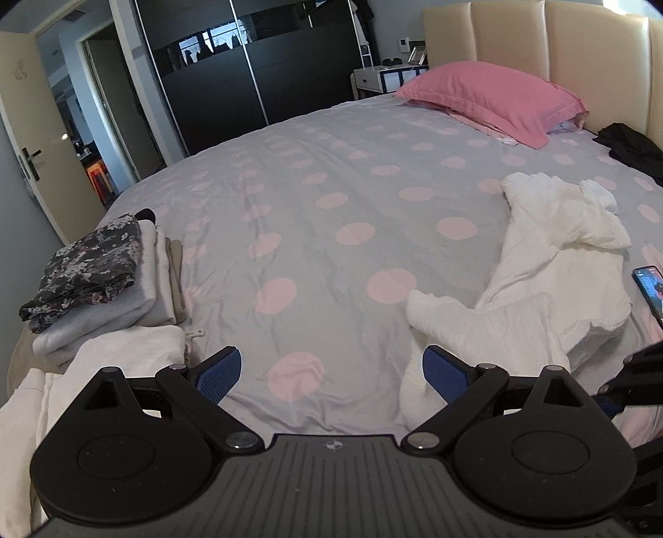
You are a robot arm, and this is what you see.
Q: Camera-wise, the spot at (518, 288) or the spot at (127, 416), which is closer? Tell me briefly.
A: The spot at (127, 416).
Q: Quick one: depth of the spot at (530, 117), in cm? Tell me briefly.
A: About 74.7 centimetres from the camera.
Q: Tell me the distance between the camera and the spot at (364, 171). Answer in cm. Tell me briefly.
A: Close to 75.9 centimetres.
